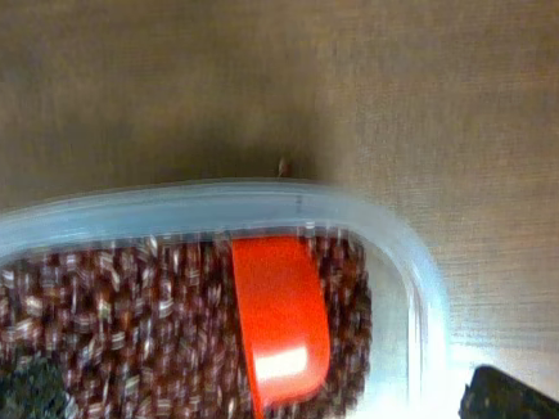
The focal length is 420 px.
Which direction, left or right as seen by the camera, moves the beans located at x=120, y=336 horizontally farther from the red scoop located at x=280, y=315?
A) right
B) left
B) left
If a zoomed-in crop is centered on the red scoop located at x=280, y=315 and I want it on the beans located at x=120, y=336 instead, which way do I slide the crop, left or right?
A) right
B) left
B) left
